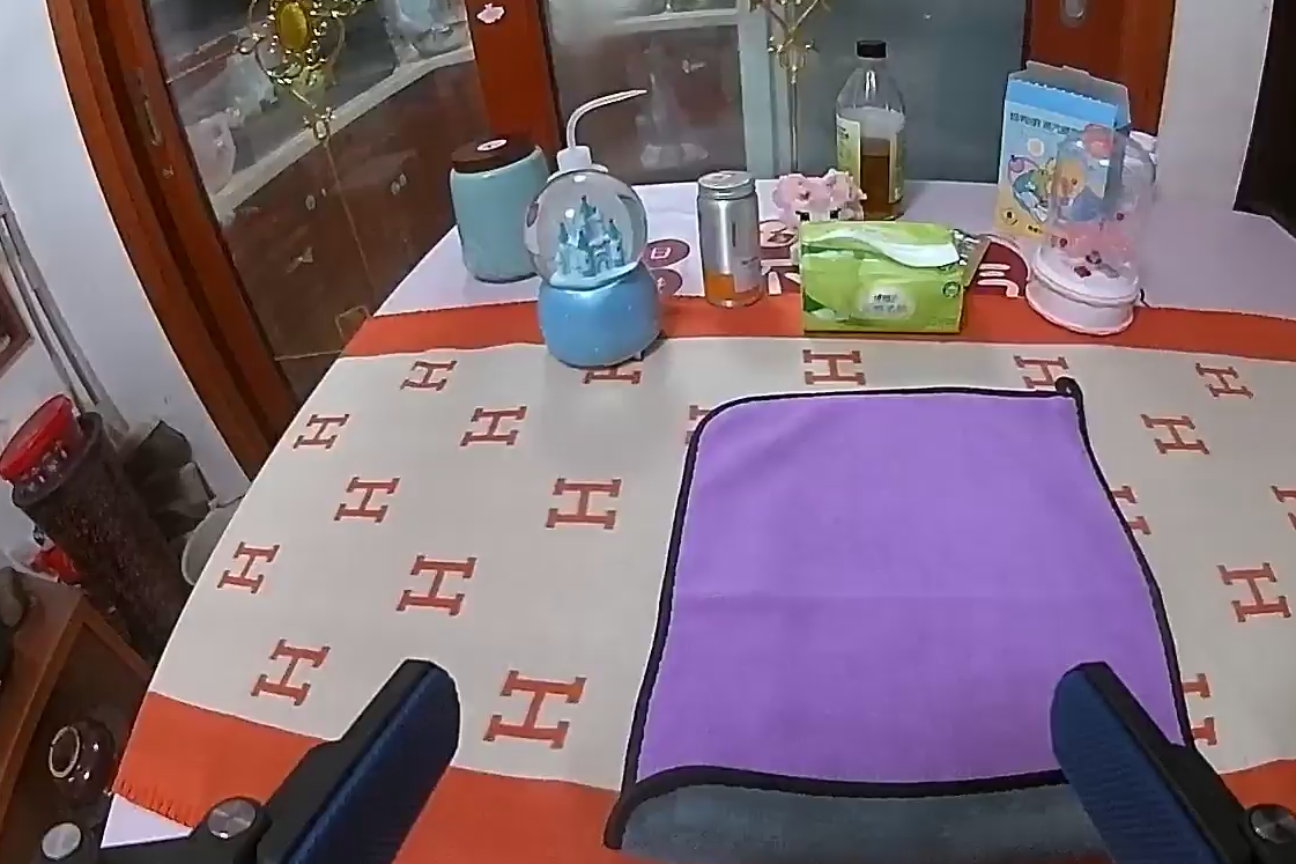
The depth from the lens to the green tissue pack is 55 cm.
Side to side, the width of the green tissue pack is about 14 cm.
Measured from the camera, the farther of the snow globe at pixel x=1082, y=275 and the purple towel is the snow globe.
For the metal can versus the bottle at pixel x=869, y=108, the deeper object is the bottle.
